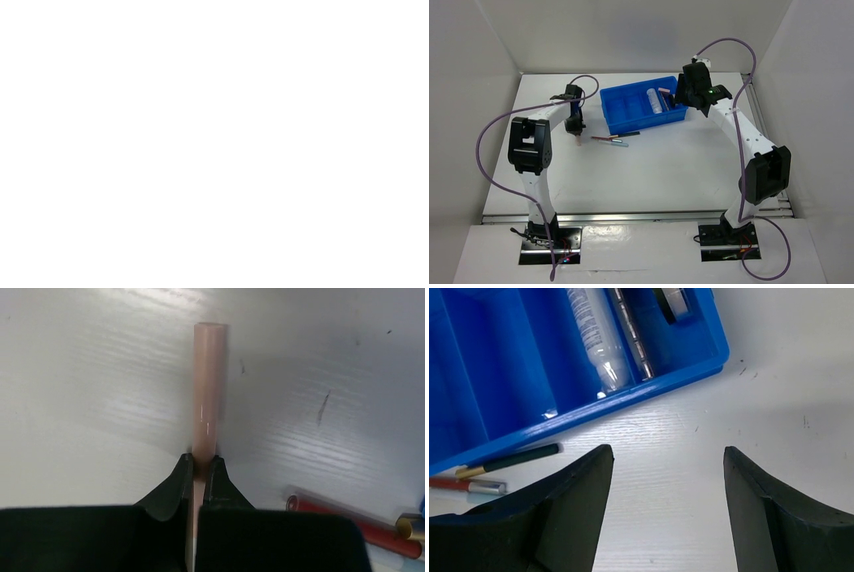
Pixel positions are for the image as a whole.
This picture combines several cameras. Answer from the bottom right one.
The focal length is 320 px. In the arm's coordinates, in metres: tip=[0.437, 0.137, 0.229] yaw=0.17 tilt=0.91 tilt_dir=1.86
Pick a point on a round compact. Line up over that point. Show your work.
Round compact: pixel (670, 291)
Where the gripper would land: (703, 434)
Offset right in the picture ≈ -0.025 m
Offset up in the picture ≈ 0.135 m
Picture right, in the arm's axes = (cos(yaw), sin(yaw)) = (cos(0.17), sin(0.17)) = (0.986, 0.169)
Picture up, in the arm's axes = (-sin(yaw), cos(yaw)) = (-0.169, 0.986)
Move = offset right × picture right + offset up × picture up = -0.025 × (0.986, 0.169) + 0.135 × (-0.169, 0.986) = (-0.047, 0.129) m
Goal = tip + move = (0.437, 0.137) + (-0.047, 0.129) = (0.390, 0.266) m
Distance to move = √((-0.047)² + 0.129²) = 0.137 m
Lined up before moving (within 0.02 m)? 0.137 ≥ 0.02, so no
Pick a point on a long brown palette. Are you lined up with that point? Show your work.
Long brown palette: pixel (627, 320)
Where the gripper would land: (703, 434)
Offset right in the picture ≈ -0.069 m
Offset up in the picture ≈ 0.112 m
Picture right, in the arm's axes = (cos(yaw), sin(yaw)) = (cos(0.17), sin(0.17)) = (0.986, 0.169)
Picture up, in the arm's axes = (-sin(yaw), cos(yaw)) = (-0.169, 0.986)
Move = offset right × picture right + offset up × picture up = -0.069 × (0.986, 0.169) + 0.112 × (-0.169, 0.986) = (-0.087, 0.099) m
Goal = tip + move = (0.437, 0.137) + (-0.087, 0.099) = (0.350, 0.236) m
Distance to move = √((-0.087)² + 0.099²) = 0.132 m
Lined up (within 0.02 m)? 0.132 ≥ 0.02, so no
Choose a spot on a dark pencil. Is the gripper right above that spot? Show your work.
Dark pencil: pixel (518, 460)
Where the gripper would land: (703, 434)
Offset right in the picture ≈ -0.216 m
Offset up in the picture ≈ -0.032 m
Picture right, in the arm's axes = (cos(yaw), sin(yaw)) = (cos(0.17), sin(0.17)) = (0.986, 0.169)
Picture up, in the arm's axes = (-sin(yaw), cos(yaw)) = (-0.169, 0.986)
Move = offset right × picture right + offset up × picture up = -0.216 × (0.986, 0.169) + (-0.032) × (-0.169, 0.986) = (-0.208, -0.068) m
Goal = tip + move = (0.437, 0.137) + (-0.208, -0.068) = (0.229, 0.069) m
Distance to move = √((-0.208)² + (-0.068)²) = 0.219 m
Lined up (within 0.02 m)? 0.219 ≥ 0.02, so no
